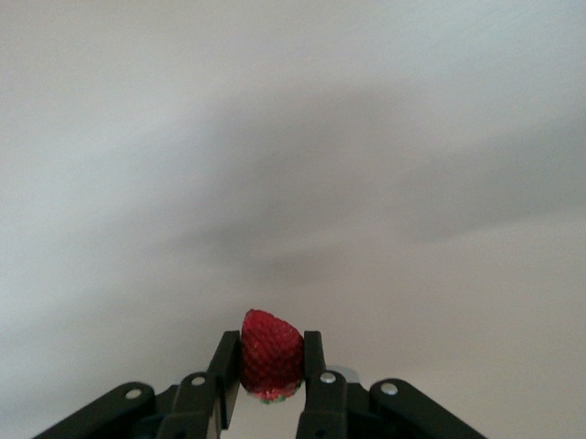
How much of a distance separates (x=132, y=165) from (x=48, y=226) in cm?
11.6

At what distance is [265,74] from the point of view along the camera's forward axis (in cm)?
23.7

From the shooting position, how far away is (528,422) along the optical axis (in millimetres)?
301

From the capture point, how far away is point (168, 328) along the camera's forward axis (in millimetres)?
341

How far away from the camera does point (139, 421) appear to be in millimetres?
103

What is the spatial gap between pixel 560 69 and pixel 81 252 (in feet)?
1.282

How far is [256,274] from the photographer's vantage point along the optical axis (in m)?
0.297

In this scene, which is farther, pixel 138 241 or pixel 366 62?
pixel 138 241

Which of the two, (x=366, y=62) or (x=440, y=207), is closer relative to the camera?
(x=366, y=62)

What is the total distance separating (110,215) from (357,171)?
21.2 cm

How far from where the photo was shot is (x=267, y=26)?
0.226 metres

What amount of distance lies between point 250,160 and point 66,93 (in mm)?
153

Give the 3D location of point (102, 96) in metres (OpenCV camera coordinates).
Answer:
(-0.146, -0.094, 0.265)

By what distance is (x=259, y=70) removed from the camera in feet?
0.777

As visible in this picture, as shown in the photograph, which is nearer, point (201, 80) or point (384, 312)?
point (201, 80)

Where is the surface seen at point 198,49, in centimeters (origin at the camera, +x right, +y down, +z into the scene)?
(-6.6, -11.6, 23.9)

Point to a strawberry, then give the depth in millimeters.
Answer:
[271,355], 143 millimeters

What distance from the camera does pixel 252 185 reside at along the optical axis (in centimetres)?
26.8
